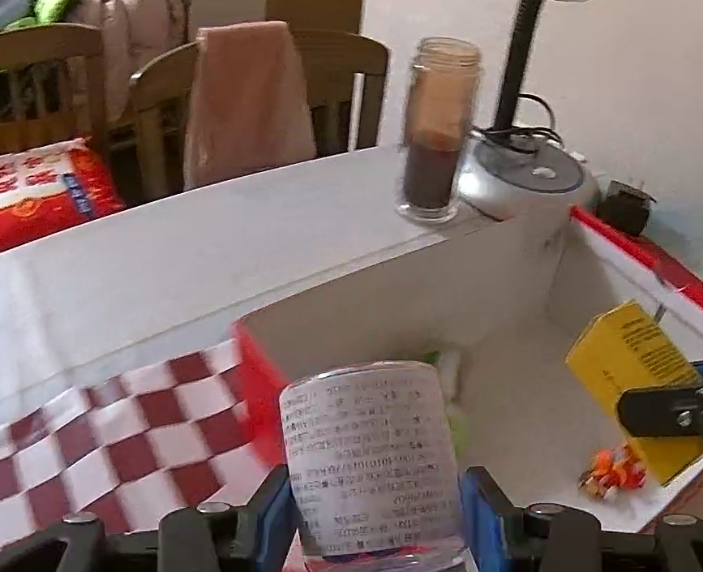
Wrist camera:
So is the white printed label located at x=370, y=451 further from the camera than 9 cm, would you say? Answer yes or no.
Yes
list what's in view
A labelled container in a gripper, an open box, a small carton, a clear bottle, a lamp base, a checkered cloth, a table and wooden chairs.
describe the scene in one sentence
A gripper holds a container with a printed label in front of an open box on a table, with a bottle of dark liquid and chairs behind it.
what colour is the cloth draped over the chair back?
It's pink.
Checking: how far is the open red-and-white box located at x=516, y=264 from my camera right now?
Roughly 44.1 cm
